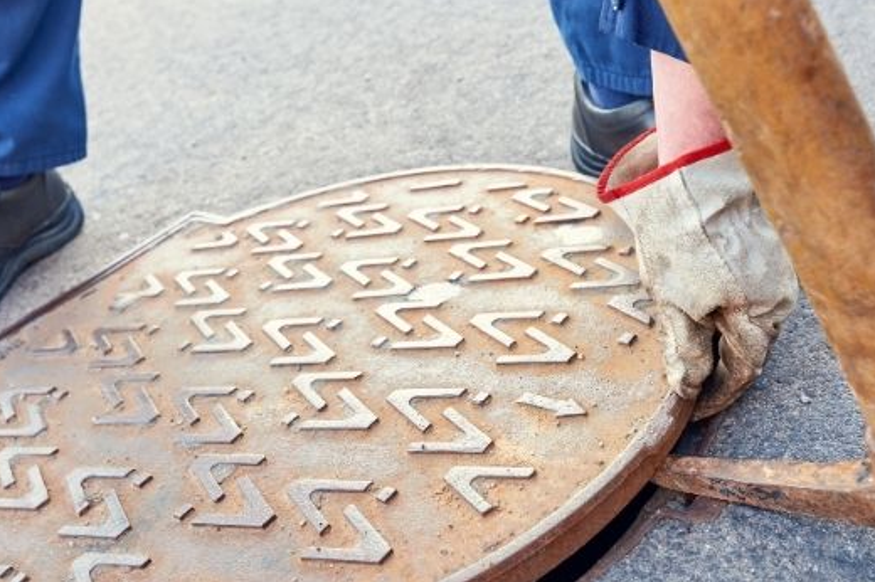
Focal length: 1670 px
For my depth test, please say which of point [576, 189] and the work glove at [702, 264] is the farther object. -> Point [576, 189]
what is distance of the manhole cover at [296, 436] to the camera -> 127 centimetres
How much distance separates the camera from point [705, 317]? -> 121 centimetres
Determine whether point [534, 507] is positioned at a distance of less than 60 centimetres from the camera. -> No
quick q: point [451, 360] under 80 centimetres from the cam? -> No
